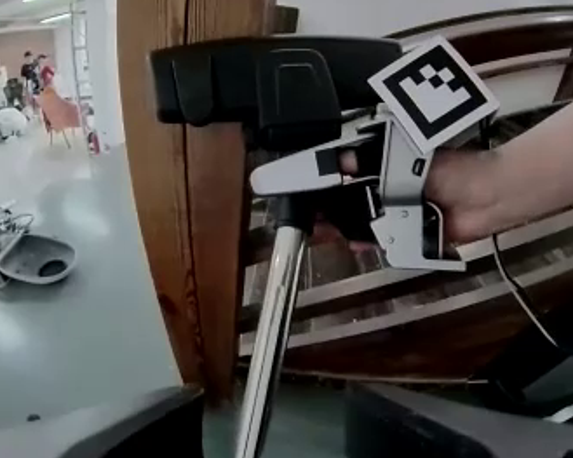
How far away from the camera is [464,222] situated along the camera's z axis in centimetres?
20.0

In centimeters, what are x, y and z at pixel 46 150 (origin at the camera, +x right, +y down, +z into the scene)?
(-325.5, -115.9, 280.9)

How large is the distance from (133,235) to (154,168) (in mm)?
1378

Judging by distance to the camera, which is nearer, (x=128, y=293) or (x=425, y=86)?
(x=425, y=86)

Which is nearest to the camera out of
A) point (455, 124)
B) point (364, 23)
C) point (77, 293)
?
point (455, 124)

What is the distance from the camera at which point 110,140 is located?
2.55 meters

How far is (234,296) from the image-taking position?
45.8cm

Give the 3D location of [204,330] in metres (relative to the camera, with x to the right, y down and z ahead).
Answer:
(-0.171, 0.209, 0.510)

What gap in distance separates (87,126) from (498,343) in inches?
160.95

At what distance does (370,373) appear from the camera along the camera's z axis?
0.87 m

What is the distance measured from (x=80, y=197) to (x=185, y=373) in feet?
6.32

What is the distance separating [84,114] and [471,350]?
4092 mm

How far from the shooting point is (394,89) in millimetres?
171

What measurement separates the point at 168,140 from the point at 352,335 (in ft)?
2.33

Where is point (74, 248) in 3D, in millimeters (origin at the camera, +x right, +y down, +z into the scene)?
(-1142, 81, 1185)

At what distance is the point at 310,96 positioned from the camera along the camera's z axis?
0.21 meters

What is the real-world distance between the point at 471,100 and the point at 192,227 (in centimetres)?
34.8

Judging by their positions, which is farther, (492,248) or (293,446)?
(293,446)

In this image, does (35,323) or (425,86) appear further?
(35,323)

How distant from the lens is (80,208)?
167.1 cm

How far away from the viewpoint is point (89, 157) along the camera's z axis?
2.53 meters

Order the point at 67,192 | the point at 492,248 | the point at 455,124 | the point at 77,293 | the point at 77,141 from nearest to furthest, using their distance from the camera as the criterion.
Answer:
1. the point at 455,124
2. the point at 492,248
3. the point at 77,293
4. the point at 67,192
5. the point at 77,141

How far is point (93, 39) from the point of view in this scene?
2002 millimetres
